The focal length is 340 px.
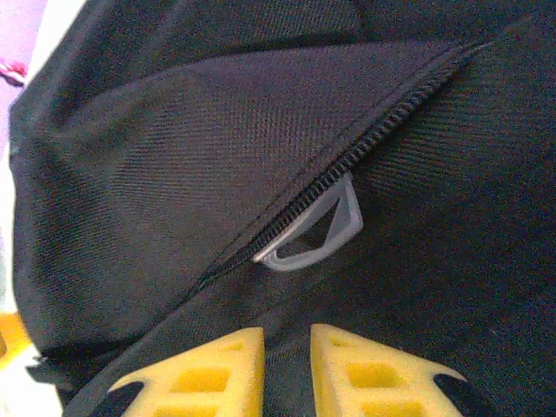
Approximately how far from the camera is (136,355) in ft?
0.40

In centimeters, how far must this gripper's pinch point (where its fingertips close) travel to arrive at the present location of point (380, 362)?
3.0

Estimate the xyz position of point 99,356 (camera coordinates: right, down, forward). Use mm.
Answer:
(-73, 60, 136)

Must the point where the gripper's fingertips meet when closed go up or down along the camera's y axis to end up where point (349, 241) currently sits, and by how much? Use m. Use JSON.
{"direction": "up", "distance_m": 0.026}

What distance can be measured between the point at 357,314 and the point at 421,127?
0.06 meters

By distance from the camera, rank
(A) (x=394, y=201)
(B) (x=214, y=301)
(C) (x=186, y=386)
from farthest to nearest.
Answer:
(B) (x=214, y=301), (A) (x=394, y=201), (C) (x=186, y=386)

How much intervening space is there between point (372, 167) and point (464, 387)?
0.06 meters

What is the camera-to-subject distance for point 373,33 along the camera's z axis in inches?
4.18

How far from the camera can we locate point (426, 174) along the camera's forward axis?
0.298 feet

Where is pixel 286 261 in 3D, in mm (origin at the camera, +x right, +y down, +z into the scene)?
(2, 17, 108)

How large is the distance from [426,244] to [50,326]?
0.14 m

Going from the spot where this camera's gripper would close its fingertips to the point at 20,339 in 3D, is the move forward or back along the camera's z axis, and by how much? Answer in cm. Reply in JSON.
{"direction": "forward", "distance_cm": 10.2}

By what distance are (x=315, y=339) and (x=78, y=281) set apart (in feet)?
0.33

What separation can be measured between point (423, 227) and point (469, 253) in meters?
0.01

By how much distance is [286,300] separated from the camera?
0.378ft

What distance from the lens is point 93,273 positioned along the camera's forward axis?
0.13 m

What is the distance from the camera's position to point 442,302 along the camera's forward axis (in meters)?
0.10

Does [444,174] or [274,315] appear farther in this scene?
[274,315]

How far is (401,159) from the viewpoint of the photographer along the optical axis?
0.09 meters

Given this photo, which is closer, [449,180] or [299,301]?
[449,180]

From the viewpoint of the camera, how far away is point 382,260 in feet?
0.34

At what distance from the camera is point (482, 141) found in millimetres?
83

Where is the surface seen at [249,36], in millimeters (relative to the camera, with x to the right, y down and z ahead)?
(-10, -58, 114)

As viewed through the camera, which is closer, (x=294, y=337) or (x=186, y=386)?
(x=186, y=386)

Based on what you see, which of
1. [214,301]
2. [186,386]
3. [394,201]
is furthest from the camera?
[214,301]

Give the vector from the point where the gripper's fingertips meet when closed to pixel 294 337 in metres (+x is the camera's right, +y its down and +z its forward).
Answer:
(0.003, 0.007, 0.022)
